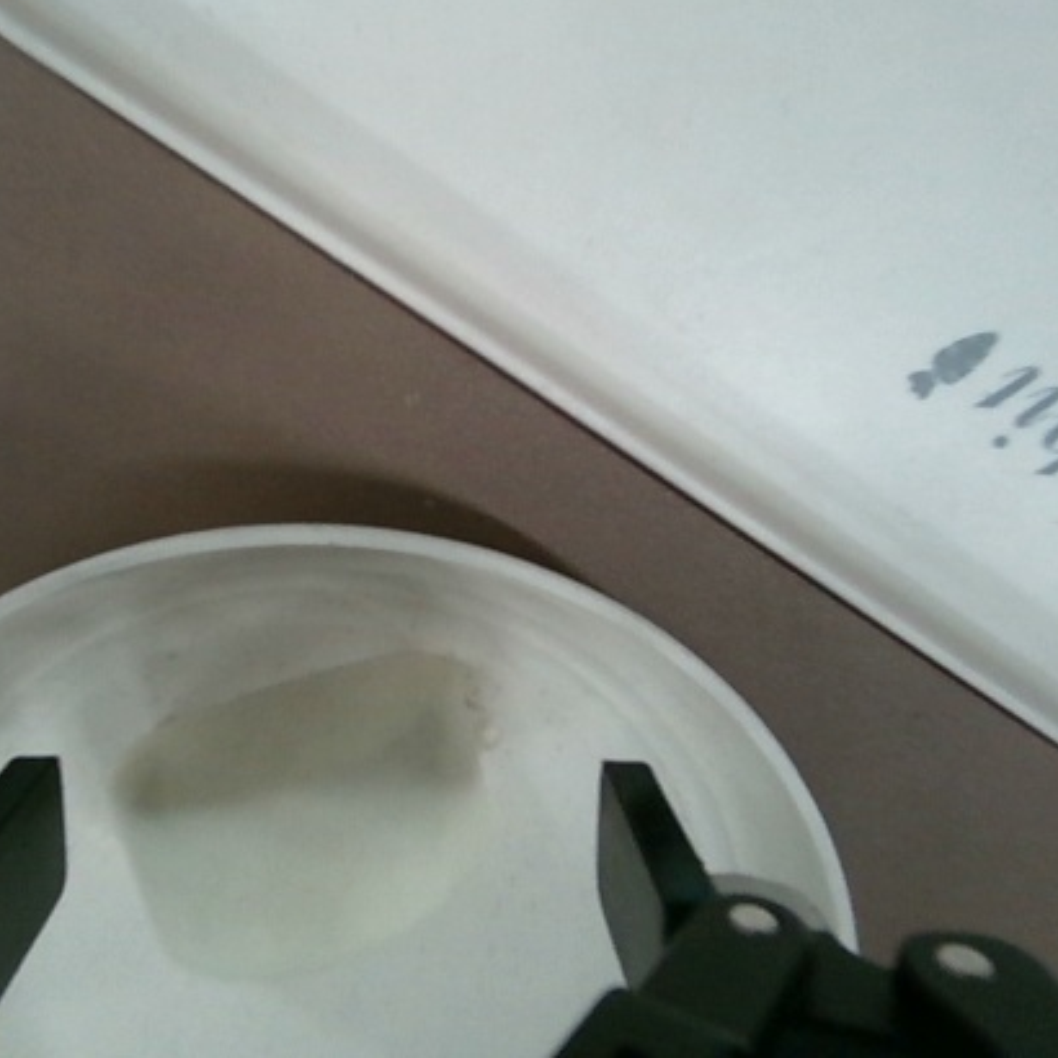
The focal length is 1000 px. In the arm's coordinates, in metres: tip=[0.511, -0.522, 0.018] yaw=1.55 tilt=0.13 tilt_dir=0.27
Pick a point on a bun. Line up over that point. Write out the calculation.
Bun: pixel (308, 814)
Spot straight below the gripper: (332, 765)
Error right in the image ≈ -0.005 m
Error up in the image ≈ -0.010 m
Image right, in the arm's axes = (cos(yaw), sin(yaw)) = (cos(1.55), sin(1.55)) = (0.021, 1.000)
Image up, in the arm's axes = (-sin(yaw), cos(yaw)) = (-1.000, 0.021)
Move = error right · image right + error up · image up = -0.005 · (0.021, 1.000) + (-0.010) · (-1.000, 0.021) = (0.010, -0.005) m
New position = tip + move = (0.511, -0.522) + (0.010, -0.005) = (0.521, -0.527) m
Distance to move = √(0.010² + (-0.005)²) = 0.011 m
Lined up to begin with (within 0.02 m)? 0.011 < 0.02, so yes
